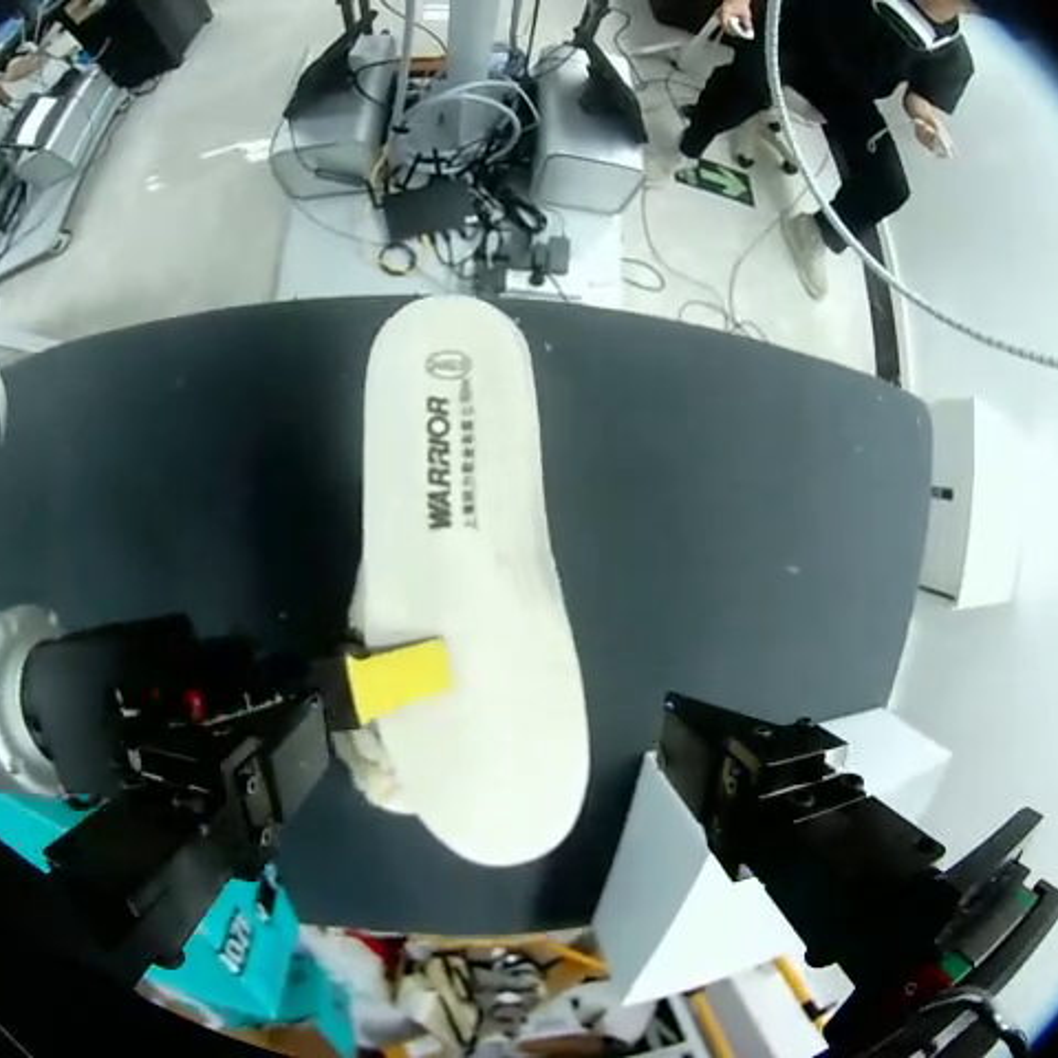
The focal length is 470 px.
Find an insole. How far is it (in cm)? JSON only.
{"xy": [466, 552], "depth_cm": 17.3}
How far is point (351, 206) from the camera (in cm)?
86.1
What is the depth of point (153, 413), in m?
0.307
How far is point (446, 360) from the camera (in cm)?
17.1
